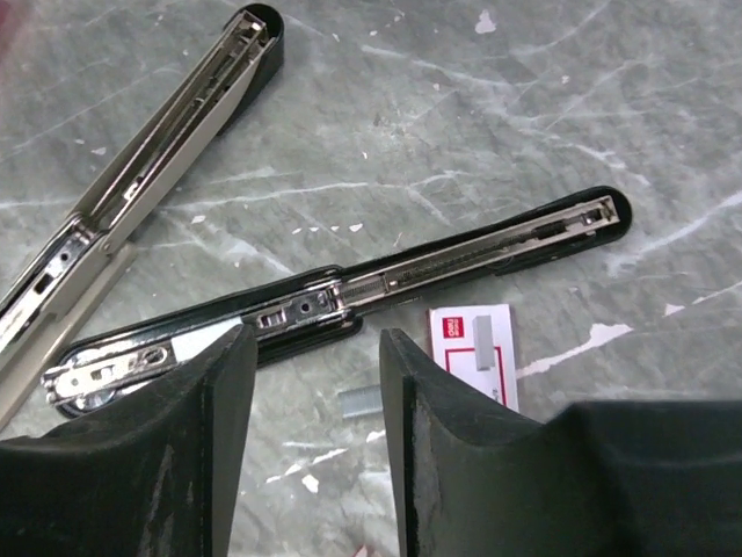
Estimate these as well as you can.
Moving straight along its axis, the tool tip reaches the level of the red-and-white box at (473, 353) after 0.05 m.
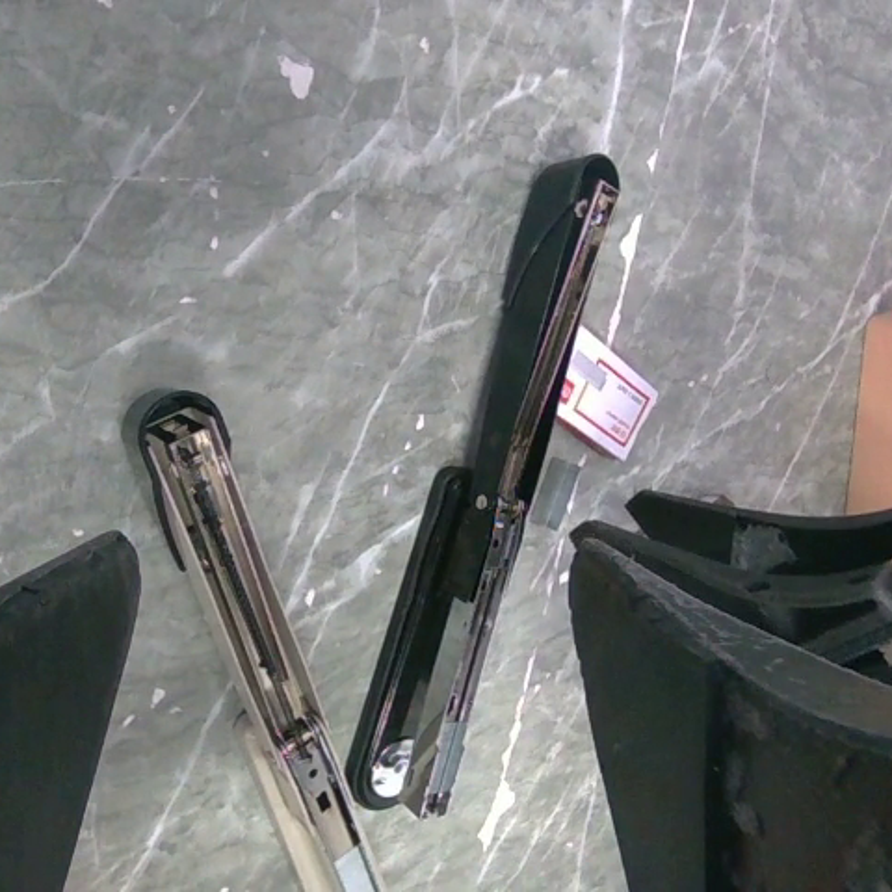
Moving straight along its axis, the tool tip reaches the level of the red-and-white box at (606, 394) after 0.17 m.
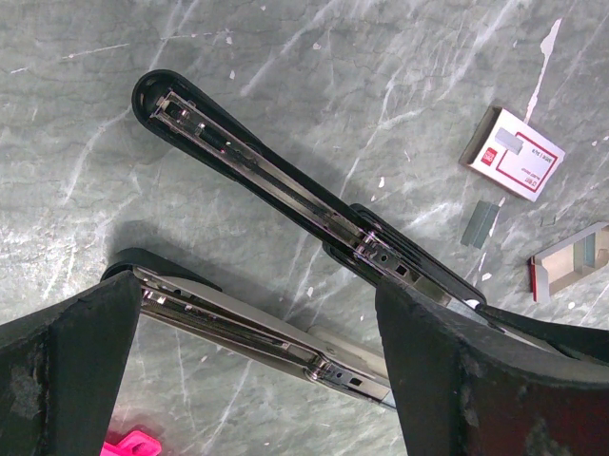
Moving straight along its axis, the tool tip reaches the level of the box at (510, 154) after 0.12 m.
